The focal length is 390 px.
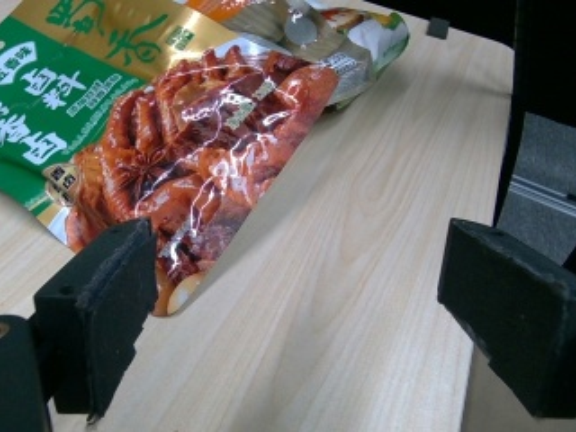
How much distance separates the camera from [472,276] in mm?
88

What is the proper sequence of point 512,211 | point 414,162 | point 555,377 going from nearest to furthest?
point 555,377 → point 414,162 → point 512,211

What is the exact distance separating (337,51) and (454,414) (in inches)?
8.47

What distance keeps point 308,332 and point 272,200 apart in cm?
8.1

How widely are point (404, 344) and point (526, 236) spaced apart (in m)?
1.153

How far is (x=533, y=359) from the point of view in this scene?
73 millimetres

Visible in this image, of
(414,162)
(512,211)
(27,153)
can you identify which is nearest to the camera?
(27,153)

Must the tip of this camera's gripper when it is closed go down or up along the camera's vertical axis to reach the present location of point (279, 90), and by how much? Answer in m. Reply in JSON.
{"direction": "up", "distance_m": 0.078}

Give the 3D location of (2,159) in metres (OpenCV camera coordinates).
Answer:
(-0.158, -0.031, 0.205)

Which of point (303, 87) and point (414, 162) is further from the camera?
point (414, 162)

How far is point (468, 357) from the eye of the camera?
18.2 cm

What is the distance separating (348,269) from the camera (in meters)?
0.204

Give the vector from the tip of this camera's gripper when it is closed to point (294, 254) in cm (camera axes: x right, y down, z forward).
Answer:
(0.0, 1.3, 9.1)

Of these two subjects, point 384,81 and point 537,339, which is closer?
point 537,339

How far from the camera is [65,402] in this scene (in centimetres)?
6.7

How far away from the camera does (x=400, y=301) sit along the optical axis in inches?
7.71

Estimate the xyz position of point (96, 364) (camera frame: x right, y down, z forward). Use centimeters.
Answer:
(-3.3, 2.6, 6.6)

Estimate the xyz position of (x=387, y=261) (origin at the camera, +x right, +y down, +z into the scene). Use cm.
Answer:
(5.3, 2.4, 21.1)

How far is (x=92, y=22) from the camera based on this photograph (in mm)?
252

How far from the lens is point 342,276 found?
20.1cm

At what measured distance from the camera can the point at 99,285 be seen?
0.068 metres

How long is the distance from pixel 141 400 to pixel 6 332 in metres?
0.105

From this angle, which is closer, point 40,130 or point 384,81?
point 40,130

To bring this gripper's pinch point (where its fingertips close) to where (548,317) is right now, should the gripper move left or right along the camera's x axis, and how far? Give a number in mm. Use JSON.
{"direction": "right", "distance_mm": 42}

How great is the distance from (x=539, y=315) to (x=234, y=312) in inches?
5.12

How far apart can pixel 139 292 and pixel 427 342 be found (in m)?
0.145

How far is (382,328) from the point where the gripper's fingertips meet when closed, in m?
0.093
